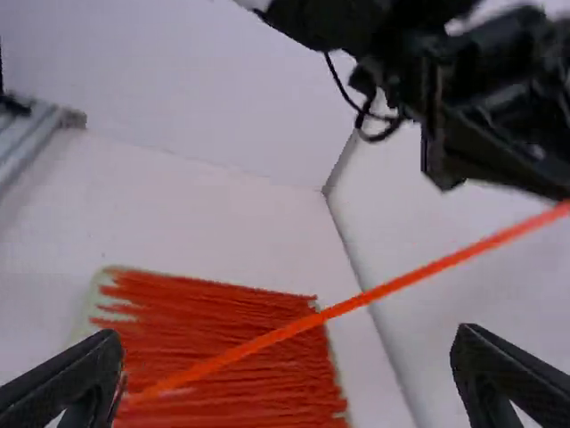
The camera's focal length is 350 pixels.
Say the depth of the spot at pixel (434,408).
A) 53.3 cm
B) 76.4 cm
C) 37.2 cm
A)
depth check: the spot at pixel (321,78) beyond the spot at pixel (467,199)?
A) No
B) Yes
B)
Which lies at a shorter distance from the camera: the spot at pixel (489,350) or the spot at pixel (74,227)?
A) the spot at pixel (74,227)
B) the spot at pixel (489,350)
B)
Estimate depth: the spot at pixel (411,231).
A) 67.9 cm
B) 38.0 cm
A)
